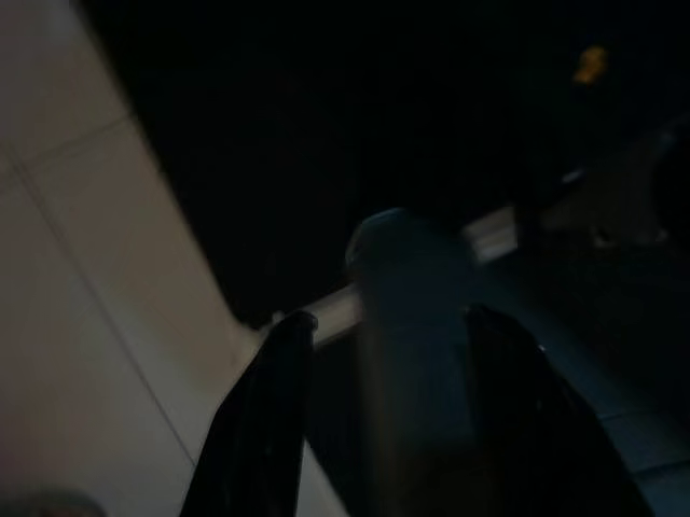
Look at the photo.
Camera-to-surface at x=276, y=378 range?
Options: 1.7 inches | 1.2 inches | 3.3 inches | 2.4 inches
3.3 inches
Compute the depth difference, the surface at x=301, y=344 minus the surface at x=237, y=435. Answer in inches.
1.0 inches
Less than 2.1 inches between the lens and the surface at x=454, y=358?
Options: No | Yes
No
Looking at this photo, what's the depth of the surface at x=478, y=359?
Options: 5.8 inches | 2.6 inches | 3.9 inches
3.9 inches
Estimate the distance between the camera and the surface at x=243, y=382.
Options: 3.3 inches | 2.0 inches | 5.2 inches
3.3 inches
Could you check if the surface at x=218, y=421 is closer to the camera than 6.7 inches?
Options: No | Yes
Yes
